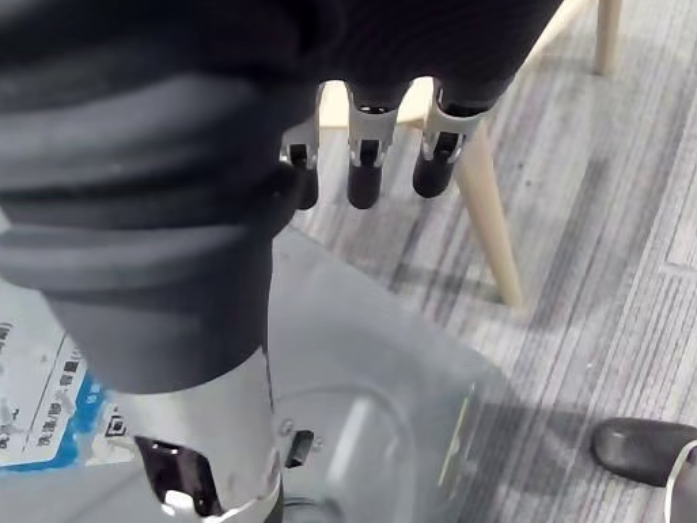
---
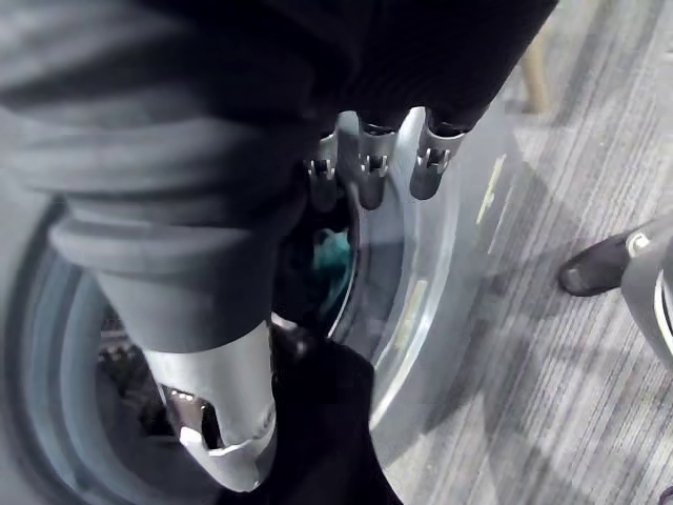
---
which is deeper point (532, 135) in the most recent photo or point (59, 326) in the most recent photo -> point (532, 135) in the most recent photo
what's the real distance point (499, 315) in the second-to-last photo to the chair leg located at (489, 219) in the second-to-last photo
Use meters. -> 0.273
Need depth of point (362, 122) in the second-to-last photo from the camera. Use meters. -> 0.144
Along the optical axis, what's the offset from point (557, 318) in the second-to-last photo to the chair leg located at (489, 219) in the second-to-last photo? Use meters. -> -0.204
